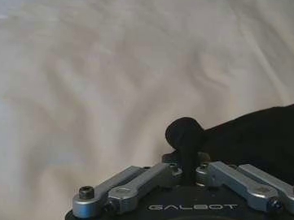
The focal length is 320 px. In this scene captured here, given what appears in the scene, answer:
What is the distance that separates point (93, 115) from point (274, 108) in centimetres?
15.5

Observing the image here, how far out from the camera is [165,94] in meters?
0.30

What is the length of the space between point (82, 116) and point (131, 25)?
231 mm

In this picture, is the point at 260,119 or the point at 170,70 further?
the point at 170,70

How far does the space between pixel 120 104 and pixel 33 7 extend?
26.2cm

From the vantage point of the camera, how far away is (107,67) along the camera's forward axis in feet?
1.05

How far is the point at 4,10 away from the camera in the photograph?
44.1 centimetres

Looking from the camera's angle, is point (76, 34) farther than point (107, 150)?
Yes

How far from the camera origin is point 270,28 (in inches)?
21.90

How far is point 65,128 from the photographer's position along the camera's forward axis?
0.786ft

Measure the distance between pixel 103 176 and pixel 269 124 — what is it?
0.463 feet

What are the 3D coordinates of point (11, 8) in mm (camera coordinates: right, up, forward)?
(-187, 142, 446)

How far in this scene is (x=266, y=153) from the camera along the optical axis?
243 millimetres

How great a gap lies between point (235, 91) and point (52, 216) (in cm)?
21.9

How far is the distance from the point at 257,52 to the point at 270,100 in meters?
0.13

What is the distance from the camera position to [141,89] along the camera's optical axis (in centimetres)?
29.7

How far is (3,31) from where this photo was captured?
0.36m

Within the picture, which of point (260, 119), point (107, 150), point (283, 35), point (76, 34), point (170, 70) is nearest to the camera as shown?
point (107, 150)

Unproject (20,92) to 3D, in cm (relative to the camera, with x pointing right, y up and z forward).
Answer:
(-10.0, 1.4, 26.0)

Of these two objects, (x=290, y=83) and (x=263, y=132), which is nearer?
(x=263, y=132)

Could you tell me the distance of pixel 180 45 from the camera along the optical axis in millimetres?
413

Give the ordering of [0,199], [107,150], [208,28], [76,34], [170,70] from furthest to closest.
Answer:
[208,28] > [76,34] > [170,70] > [107,150] > [0,199]

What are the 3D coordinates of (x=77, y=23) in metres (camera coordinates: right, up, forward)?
(-0.090, 0.114, 0.416)
